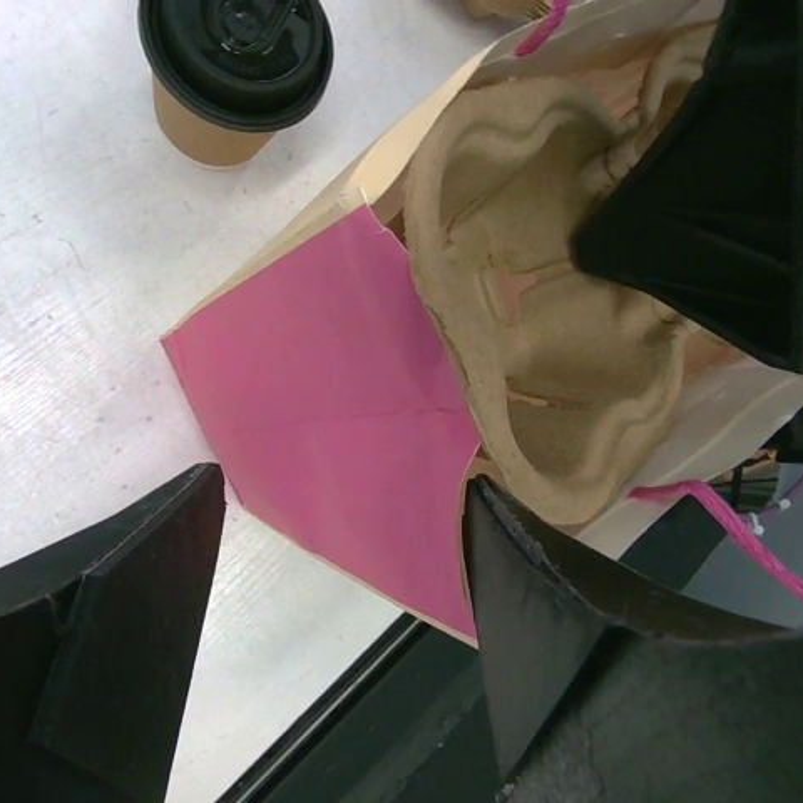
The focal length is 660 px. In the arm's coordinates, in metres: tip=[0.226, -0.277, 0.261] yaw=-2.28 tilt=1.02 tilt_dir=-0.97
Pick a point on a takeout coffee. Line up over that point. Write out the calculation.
Takeout coffee: at (235, 69)
Where the gripper would land: (192, 470)
Error right in the image ~ -0.003 m
Error up in the image ~ 0.175 m
Image right, in the arm's axes = (cos(yaw), sin(yaw)) = (cos(-2.28), sin(-2.28)) = (-0.651, -0.759)
Image up, in the arm's axes = (-sin(yaw), cos(yaw)) = (0.759, -0.651)
Move = error right * image right + error up * image up = -0.003 * (-0.651, -0.759) + 0.175 * (0.759, -0.651) = (0.135, -0.112) m
Goal = tip + move = (0.226, -0.277) + (0.135, -0.112) = (0.361, -0.389) m
Length of the move = sqrt(0.135**2 + (-0.112)**2) = 0.175 m
Lined up already (within 0.02 m)? 0.175 >= 0.02, so no
